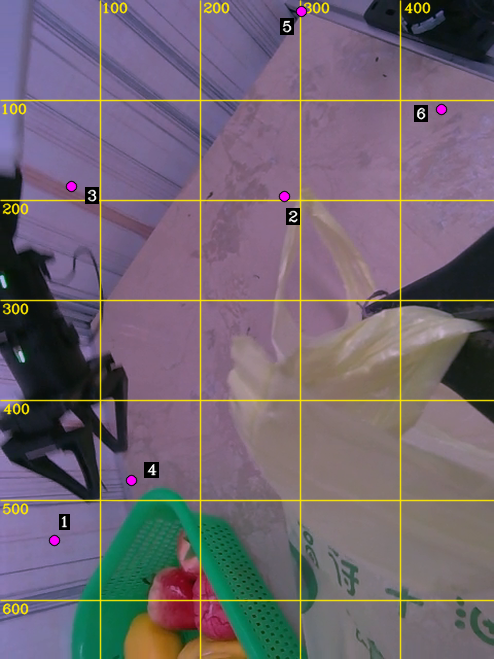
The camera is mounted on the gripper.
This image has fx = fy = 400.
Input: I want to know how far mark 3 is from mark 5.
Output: 49 cm
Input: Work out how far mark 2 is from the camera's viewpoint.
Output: 55 cm
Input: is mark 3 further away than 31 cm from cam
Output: Yes
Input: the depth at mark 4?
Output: 64 cm
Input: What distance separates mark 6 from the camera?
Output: 42 cm
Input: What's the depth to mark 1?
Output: 56 cm
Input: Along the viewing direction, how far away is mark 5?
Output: 63 cm
